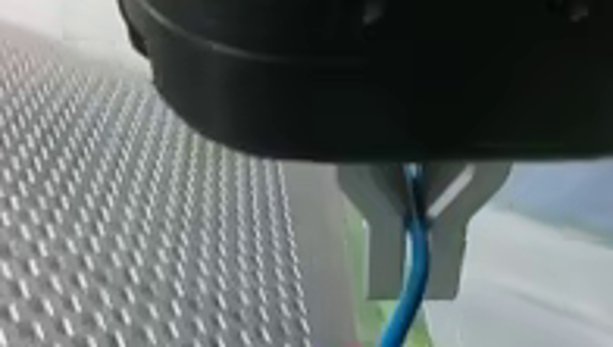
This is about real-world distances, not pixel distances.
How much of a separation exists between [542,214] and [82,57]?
1.535 feet

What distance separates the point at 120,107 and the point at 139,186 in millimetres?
147

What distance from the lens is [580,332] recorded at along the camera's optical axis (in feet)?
1.920

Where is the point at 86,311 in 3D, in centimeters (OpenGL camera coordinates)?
(-8.6, -5.4, -37.2)

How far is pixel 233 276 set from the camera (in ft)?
1.488

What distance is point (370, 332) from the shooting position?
17.72 inches

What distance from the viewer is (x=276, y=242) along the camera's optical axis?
521 millimetres

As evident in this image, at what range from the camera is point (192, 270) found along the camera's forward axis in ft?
1.458

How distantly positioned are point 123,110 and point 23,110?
0.290 feet

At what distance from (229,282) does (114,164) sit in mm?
134

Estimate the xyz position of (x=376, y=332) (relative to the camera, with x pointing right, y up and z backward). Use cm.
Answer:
(3.4, -7.7, -45.2)

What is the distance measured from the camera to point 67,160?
0.524 metres

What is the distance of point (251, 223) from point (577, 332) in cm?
21.7

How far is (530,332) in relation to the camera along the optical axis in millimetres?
544

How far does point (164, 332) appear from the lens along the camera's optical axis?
0.383 m

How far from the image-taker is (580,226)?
93.1cm

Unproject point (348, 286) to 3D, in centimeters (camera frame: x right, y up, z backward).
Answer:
(2.2, -5.9, -49.5)

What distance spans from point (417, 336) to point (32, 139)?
0.239 m
